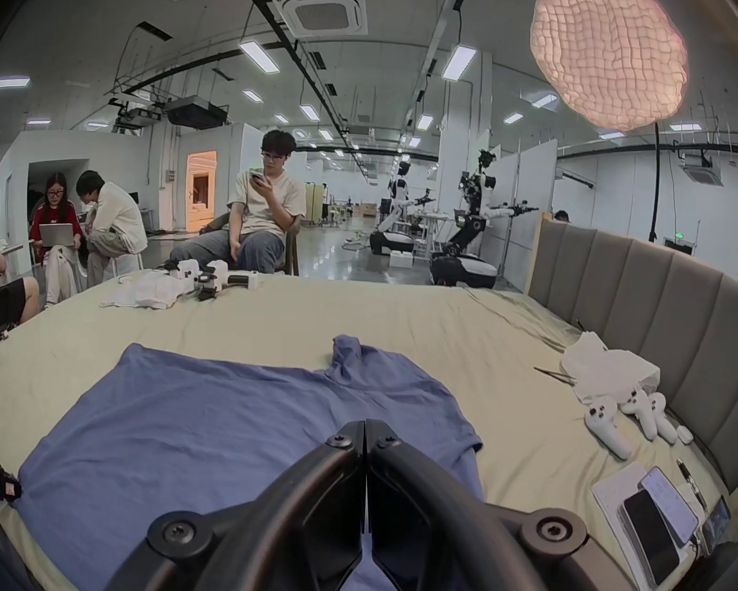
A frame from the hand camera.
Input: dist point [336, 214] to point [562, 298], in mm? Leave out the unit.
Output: 7108
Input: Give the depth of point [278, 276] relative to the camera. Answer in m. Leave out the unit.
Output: 1.065
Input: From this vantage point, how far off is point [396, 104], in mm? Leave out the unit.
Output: 6535
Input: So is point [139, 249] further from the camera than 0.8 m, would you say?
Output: Yes
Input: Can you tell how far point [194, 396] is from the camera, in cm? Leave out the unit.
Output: 36.0
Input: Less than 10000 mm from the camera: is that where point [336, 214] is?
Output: Yes
